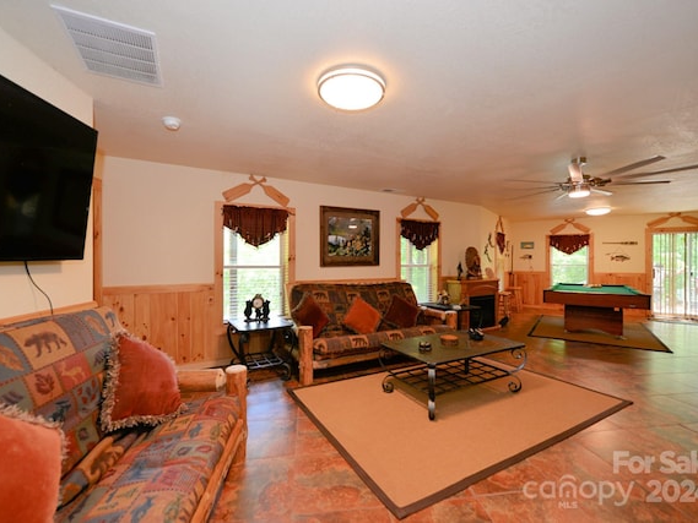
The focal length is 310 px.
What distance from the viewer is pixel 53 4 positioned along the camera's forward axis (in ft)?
4.47

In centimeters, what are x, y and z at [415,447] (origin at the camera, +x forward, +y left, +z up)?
(217, -45, -129)

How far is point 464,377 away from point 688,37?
2883 millimetres

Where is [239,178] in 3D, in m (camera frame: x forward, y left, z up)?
(3.98, 1.39, 1.06)

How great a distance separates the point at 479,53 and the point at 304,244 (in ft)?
10.4

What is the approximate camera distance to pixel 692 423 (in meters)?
2.47

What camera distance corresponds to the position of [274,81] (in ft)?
6.36

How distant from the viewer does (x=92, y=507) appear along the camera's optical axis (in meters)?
1.08

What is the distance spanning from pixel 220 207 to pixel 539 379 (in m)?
4.15

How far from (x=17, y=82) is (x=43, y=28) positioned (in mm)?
324

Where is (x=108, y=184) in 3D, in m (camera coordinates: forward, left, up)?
(3.31, 2.55, 0.82)

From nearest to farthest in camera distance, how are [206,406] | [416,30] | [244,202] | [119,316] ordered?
[416,30] → [206,406] → [119,316] → [244,202]

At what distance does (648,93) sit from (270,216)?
12.0 feet

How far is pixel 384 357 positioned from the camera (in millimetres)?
3665

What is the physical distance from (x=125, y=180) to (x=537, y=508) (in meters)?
4.41

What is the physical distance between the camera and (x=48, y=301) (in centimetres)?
185

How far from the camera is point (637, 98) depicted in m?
2.13

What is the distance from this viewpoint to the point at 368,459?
6.71 ft

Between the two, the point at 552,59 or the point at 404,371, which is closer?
the point at 552,59

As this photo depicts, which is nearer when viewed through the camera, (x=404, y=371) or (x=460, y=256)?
(x=404, y=371)

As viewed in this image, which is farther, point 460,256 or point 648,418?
point 460,256

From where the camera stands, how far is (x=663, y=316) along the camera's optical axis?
7088mm

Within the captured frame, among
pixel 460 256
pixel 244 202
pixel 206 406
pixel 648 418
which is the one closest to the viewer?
pixel 206 406
